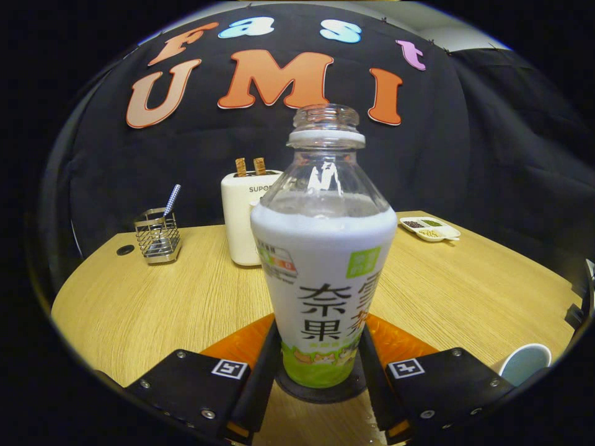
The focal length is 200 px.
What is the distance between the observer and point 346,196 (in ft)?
0.229

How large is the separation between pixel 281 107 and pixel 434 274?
2.002ft

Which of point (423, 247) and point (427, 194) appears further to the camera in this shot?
point (427, 194)

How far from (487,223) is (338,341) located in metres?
1.051

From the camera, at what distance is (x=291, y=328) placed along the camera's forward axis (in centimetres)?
8.9

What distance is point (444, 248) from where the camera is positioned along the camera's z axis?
0.374 meters

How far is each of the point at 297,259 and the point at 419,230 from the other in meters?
0.482

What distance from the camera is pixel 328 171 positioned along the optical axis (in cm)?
7.4

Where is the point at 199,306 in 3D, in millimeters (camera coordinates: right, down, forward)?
(-130, 121, 221)

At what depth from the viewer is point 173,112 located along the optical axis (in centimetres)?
43.1

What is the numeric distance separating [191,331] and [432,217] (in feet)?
2.397

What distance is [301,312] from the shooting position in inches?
3.13

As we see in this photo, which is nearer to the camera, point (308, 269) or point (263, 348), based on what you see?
point (308, 269)

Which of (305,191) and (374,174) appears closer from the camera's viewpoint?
(305,191)

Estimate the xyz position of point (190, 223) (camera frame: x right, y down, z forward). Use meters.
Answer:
(-0.328, -0.002, 0.561)

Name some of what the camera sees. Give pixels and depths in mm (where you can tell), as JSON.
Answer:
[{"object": "wire utensil holder", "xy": [158, 236]}, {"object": "white toaster", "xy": [242, 217], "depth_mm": 283}, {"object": "juice bottle", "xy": [325, 260], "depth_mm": 65}, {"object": "dark round coaster", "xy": [352, 389]}, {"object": "wooden table", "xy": [167, 310], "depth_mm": 206}, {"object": "cup", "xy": [525, 363]}]

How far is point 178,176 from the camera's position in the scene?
51.1 centimetres

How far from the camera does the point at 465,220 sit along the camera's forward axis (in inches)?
30.50
